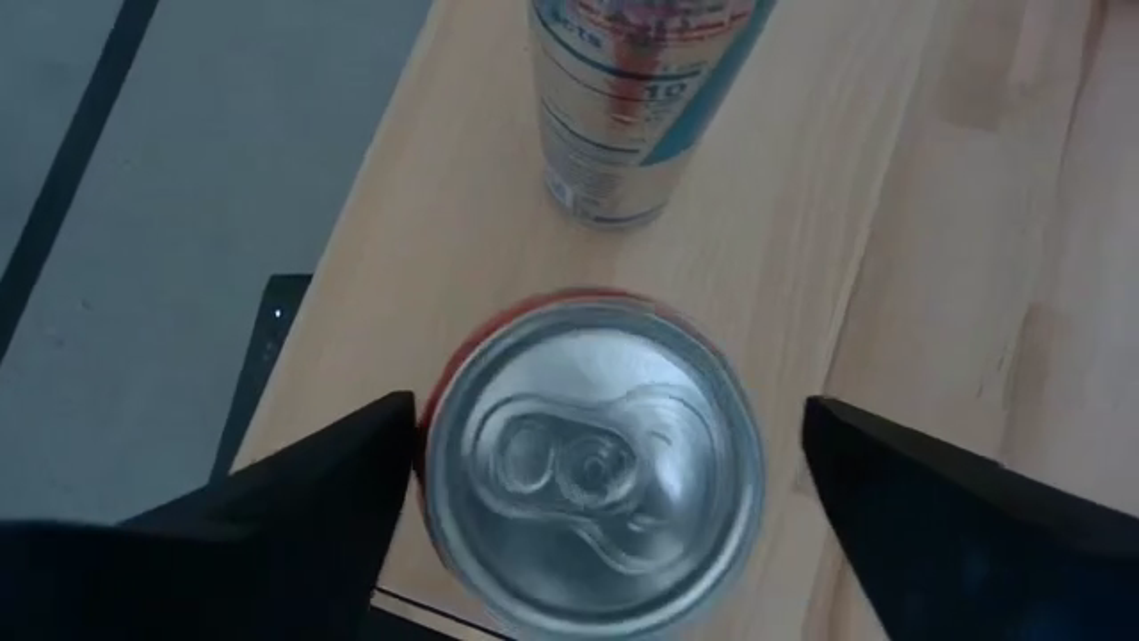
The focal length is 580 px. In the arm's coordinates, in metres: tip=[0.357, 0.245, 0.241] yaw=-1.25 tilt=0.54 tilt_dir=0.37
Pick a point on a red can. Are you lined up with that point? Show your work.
Red can: at (597, 467)
Going straight down, the gripper lands at: (626, 427)
Gap right in the image ~ -0.007 m
Gap up in the image ~ -0.007 m
Image right, in the arm's axes = (cos(yaw), sin(yaw)) = (cos(-1.25), sin(-1.25)) = (0.315, -0.949)
Image up, in the arm's axes = (-sin(yaw), cos(yaw)) = (0.949, 0.315)
Move = gap right * image right + gap up * image up = -0.007 * (0.315, -0.949) + (-0.007) * (0.949, 0.315) = (-0.009, 0.004) m
New position = tip + move = (0.357, 0.245) + (-0.009, 0.004) = (0.348, 0.249) m
Length of the move = sqrt((-0.009)**2 + 0.004**2) = 0.010 m
Lined up (within 0.02 m)? 0.010 < 0.02, so yes
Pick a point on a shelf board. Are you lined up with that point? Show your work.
Shelf board: at (803, 232)
Going straight down, the gripper lands at: (626, 427)
Gap right in the image ~ 0.075 m
Gap up in the image ~ 0.075 m
Image right, in the arm's axes = (cos(yaw), sin(yaw)) = (cos(-1.25), sin(-1.25)) = (0.315, -0.949)
Image up, in the arm's axes = (-sin(yaw), cos(yaw)) = (0.949, 0.315)
Move = gap right * image right + gap up * image up = 0.075 * (0.315, -0.949) + 0.075 * (0.949, 0.315) = (0.095, -0.048) m
New position = tip + move = (0.357, 0.245) + (0.095, -0.048) = (0.452, 0.197) m
Length of the move = sqrt(0.095**2 + (-0.048)**2) = 0.106 m
Lined up (within 0.02 m)? 0.106 >= 0.02, so no
